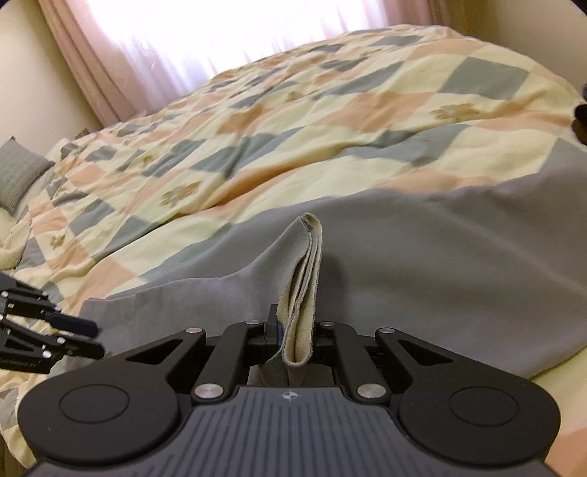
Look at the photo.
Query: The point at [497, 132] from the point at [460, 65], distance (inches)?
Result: Best guess: 8.5 inches.
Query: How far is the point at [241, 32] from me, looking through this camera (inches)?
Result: Around 52.6 inches.
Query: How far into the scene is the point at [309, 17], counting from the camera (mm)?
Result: Depth: 1275 millimeters.
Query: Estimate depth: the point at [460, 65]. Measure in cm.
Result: Close to 36.6 centimeters.
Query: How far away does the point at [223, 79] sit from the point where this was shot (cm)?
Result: It's 100.6 centimeters away.
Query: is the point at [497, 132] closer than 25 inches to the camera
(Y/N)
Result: Y.
